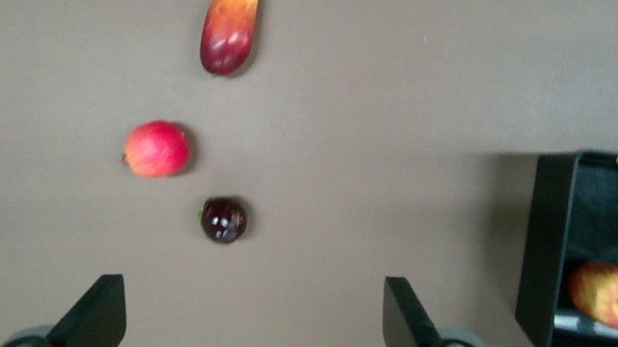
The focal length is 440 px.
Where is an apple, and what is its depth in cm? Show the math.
Position in the image: (606, 295)
Edges: (604, 263), (604, 324)
Size in the image = 324 - 263 = 61 px
Real size ≈ 6.7 cm
Distance = focal length × real size / size in the image = 440 × 6.7 / 61 = 48.3 cm
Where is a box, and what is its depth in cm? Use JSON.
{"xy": [542, 240], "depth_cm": 50.9}
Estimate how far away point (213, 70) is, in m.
0.56
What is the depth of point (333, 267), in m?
0.59
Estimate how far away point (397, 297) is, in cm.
13.3
